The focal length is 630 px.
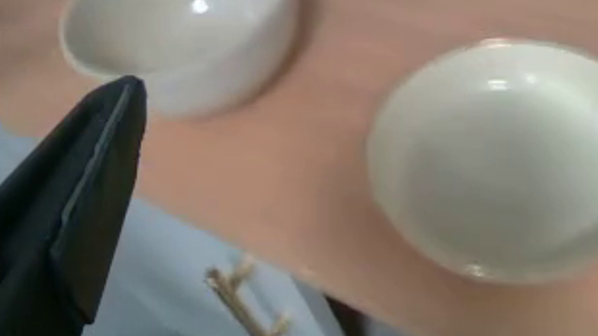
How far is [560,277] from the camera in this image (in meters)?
0.277

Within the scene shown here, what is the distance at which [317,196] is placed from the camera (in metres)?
0.365

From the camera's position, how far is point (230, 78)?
1.250 ft

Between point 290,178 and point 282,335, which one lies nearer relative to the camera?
point 290,178

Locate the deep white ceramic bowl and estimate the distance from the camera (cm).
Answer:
[184,8], 46.0 cm

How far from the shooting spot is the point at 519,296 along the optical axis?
29.6cm

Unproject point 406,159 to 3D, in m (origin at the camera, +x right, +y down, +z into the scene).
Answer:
(0.060, -0.005, 0.350)

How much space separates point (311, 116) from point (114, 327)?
0.702m

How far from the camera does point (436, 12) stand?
0.427 meters

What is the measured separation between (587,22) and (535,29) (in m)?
0.032

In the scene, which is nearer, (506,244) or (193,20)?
(506,244)

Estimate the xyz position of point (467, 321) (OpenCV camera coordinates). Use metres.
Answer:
(0.080, 0.072, 0.300)

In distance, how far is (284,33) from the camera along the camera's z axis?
15.59 inches

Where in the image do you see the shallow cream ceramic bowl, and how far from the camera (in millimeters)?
(506, 159), 341 millimeters

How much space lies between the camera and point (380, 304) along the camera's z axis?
0.317m

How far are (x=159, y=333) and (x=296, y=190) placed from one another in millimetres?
780

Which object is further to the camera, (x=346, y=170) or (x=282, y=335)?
(x=282, y=335)

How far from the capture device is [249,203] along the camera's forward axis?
375mm
